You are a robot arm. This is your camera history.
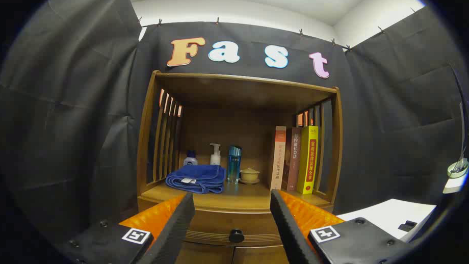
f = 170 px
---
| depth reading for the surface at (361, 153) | 110.9 centimeters. |
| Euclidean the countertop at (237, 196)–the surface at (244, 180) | 19.2 centimeters. |
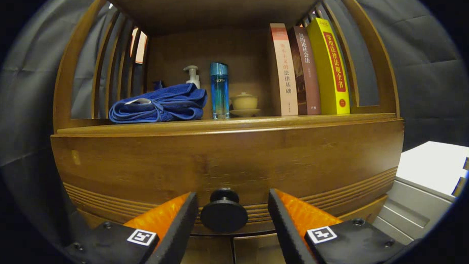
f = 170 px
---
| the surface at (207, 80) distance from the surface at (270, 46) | 23.8 centimeters. |
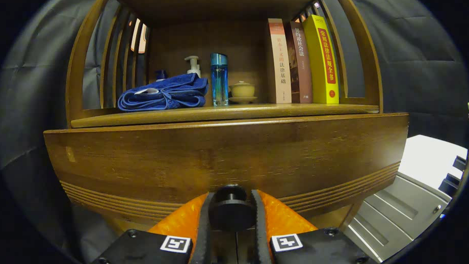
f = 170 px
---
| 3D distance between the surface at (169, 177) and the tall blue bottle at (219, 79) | 41.3 centimeters. |
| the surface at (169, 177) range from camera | 16.8 centimeters. |
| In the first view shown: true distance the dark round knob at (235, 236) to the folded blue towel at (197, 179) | 25.8 centimeters. |
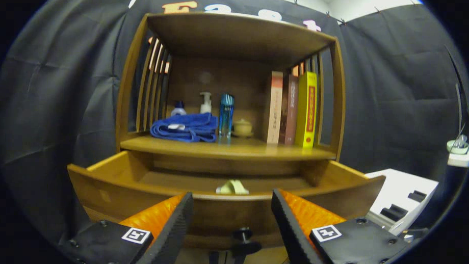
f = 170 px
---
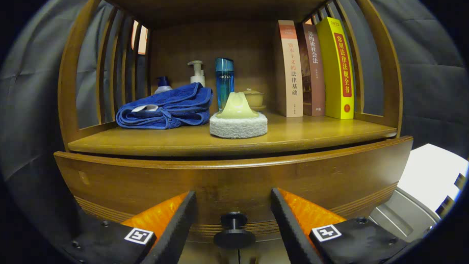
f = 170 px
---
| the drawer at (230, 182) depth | 14.5 centimeters. |
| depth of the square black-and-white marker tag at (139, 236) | 5.9 centimeters. |
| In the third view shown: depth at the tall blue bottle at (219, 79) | 49.9 centimeters. |
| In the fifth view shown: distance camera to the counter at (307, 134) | 20.8 centimeters. |
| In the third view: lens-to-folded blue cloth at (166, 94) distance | 29.5 centimeters. |
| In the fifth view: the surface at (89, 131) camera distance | 23.7 centimeters. |
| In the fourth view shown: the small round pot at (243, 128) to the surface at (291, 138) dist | 19.3 centimeters. |
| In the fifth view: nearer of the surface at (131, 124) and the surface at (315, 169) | The surface at (315, 169). |
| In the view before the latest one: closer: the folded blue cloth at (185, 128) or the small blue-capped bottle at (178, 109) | The folded blue cloth. |
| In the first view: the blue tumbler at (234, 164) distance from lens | 72.2 centimeters. |
